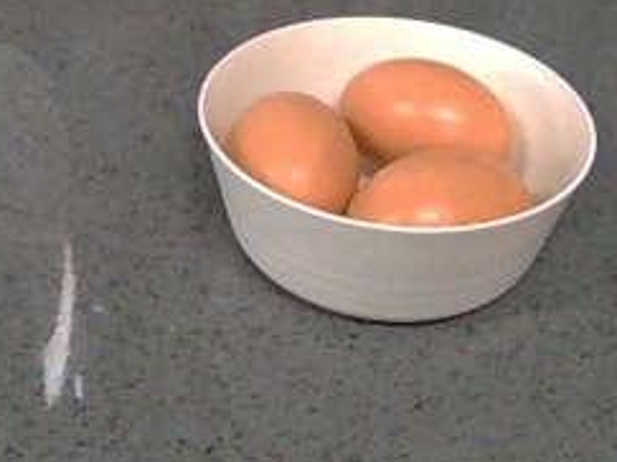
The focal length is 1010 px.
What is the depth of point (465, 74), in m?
0.339
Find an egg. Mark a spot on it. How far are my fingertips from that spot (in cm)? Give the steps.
Where the fingertips would meet: pixel (292, 311), depth ≈ 10.0 cm
Egg: pixel (288, 140), depth ≈ 30.3 cm
Ahead = object depth − fingertip depth = 30.3 − 10.0 = 20.3 cm
Right of the fingertips ≈ 1.4 cm
Down from the fingertips ≈ -0.6 cm
Distance = √(ahead² + right² + down²) = √(20.3² + 1.4² + (-0.6)²) = 20.4 cm
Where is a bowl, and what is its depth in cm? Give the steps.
Location: (371, 272)
Edges: (214, 168), (587, 168)
Size in the image = 587 − 214 = 373 px
Real size ≈ 10.7 cm
Distance from the camera = focal length × real size / size in the image = 1010 × 10.7 / 373 = 29.0 cm
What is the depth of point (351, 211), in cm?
28.6
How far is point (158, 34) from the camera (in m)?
0.451
